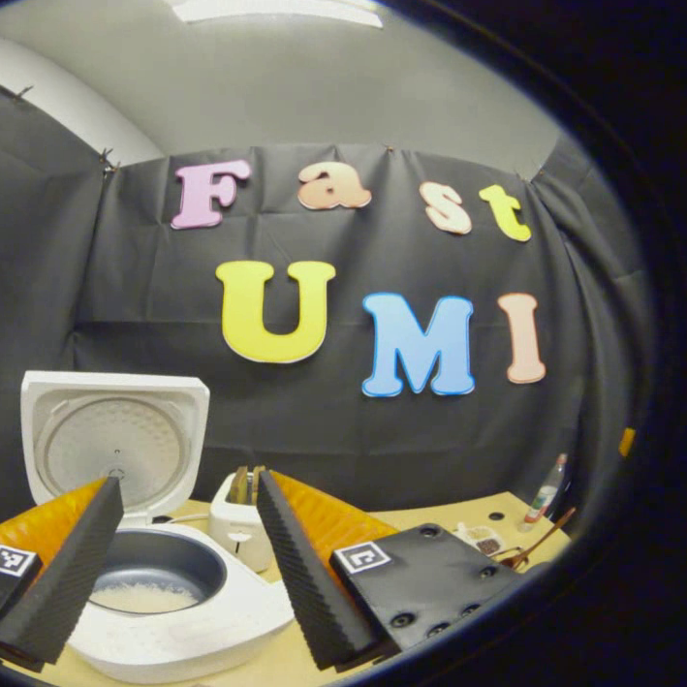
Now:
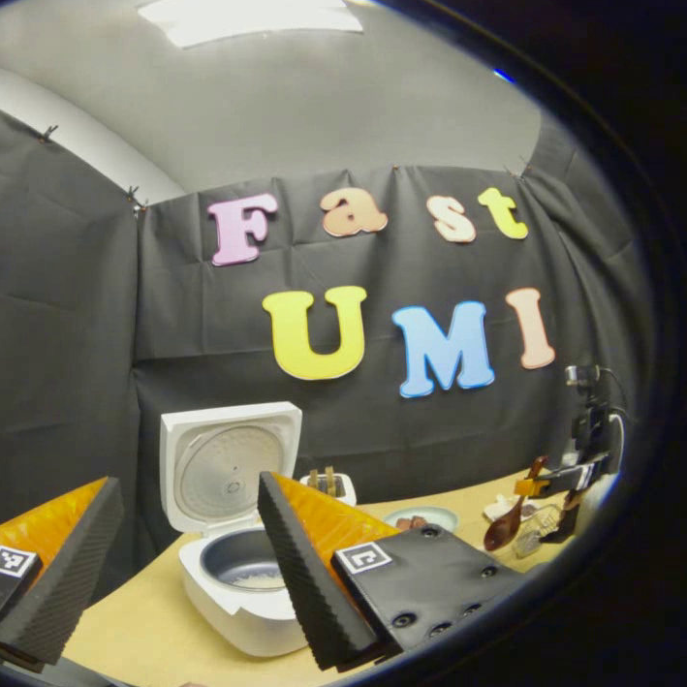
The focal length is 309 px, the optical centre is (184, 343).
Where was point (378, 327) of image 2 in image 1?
[346, 311]
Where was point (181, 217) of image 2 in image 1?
[148, 179]
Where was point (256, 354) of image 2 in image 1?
[203, 326]
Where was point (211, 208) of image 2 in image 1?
[180, 171]
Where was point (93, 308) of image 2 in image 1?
[37, 265]
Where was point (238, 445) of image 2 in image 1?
[120, 421]
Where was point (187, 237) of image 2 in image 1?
[150, 199]
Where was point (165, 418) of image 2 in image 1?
[28, 375]
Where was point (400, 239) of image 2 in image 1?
[384, 221]
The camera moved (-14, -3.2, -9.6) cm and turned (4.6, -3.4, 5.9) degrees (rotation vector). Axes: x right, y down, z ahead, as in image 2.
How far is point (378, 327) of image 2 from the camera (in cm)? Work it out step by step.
Match in image 1: (346, 311)
Lens distortion: too large to triangulate
Depth ≈ 83.2 cm
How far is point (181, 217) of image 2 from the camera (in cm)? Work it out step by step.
Match in image 1: (148, 179)
Lens distortion: too large to triangulate
Depth ≈ 133.0 cm
